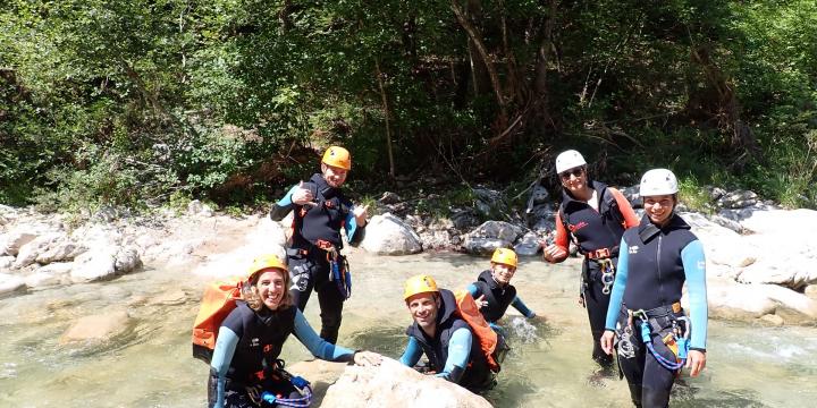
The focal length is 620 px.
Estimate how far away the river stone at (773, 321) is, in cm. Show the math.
Edge pixels: (759, 318), (784, 322)
True size ≈ 25.6 cm
Size in the image = √((784 - 759)² + (322 - 318)²) = 25 px
Depth = focal length × true size / size in the image = 620 × 25.6 / 25 = 634.9 cm
